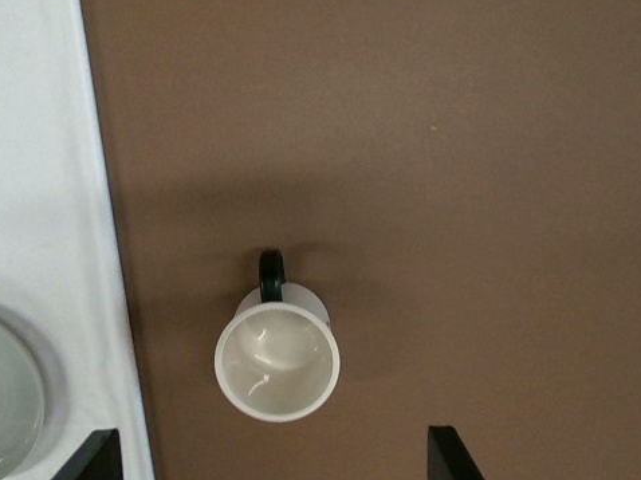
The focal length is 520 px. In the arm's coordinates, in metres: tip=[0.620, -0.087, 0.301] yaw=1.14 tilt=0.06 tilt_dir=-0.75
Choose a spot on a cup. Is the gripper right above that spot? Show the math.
Cup: at (276, 349)
Going straight down, the gripper lands at: (300, 255)
Error right in the image ≈ -0.022 m
Error up in the image ≈ -0.088 m
Image right, in the arm's axes = (cos(yaw), sin(yaw)) = (cos(1.14), sin(1.14)) = (0.418, 0.909)
Image up, in the arm's axes = (-sin(yaw), cos(yaw)) = (-0.909, 0.418)
Move = error right × image right + error up × image up = -0.022 × (0.418, 0.909) + (-0.088) × (-0.909, 0.418) = (0.071, -0.057) m
Target = tip + move = (0.620, -0.087) + (0.071, -0.057) = (0.691, -0.144) m
Distance to move = √(0.071² + (-0.057)²) = 0.091 m
Lined up (within 0.02 m)? 0.091 ≥ 0.02, so no
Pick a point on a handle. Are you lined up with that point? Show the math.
Handle: at (271, 266)
Going straight down, the gripper lands at: (300, 255)
Error right in the image ≈ -0.022 m
Error up in the image ≈ -0.002 m
Image right, in the arm's axes = (cos(yaw), sin(yaw)) = (cos(1.14), sin(1.14)) = (0.418, 0.909)
Image up, in the arm's axes = (-sin(yaw), cos(yaw)) = (-0.909, 0.418)
Move = error right × image right + error up × image up = -0.022 × (0.418, 0.909) + (-0.002) × (-0.909, 0.418) = (-0.007, -0.021) m
Target = tip + move = (0.620, -0.087) + (-0.007, -0.021) = (0.613, -0.108) m
Distance to move = √((-0.007)² + (-0.021)²) = 0.022 m
Lined up (within 0.02 m)? 0.022 ≥ 0.02, so no
